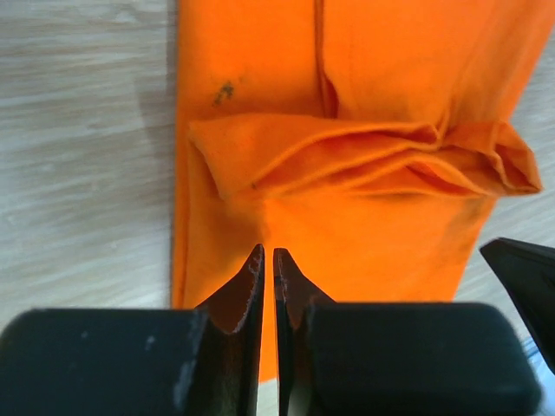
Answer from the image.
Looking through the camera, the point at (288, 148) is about 12 centimetres away.
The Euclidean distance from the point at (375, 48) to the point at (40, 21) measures 13 centimetres.
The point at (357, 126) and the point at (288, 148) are 3 centimetres apart.
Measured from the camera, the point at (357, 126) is 14 centimetres away.
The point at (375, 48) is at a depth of 15 centimetres.
